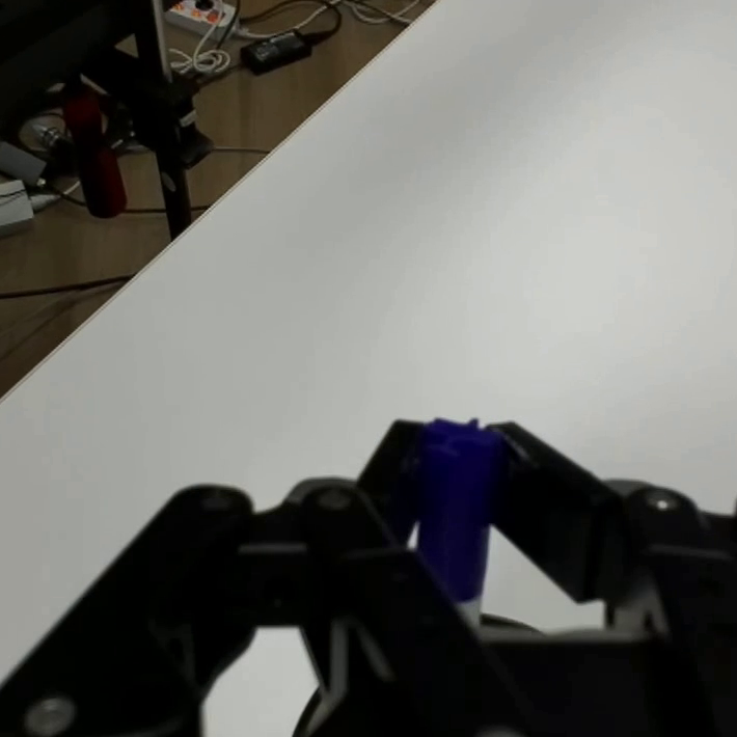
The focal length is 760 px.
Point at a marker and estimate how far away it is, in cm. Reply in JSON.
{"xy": [461, 449], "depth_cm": 15.8}
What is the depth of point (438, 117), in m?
0.444
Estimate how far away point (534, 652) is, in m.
0.094
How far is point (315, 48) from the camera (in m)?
1.804
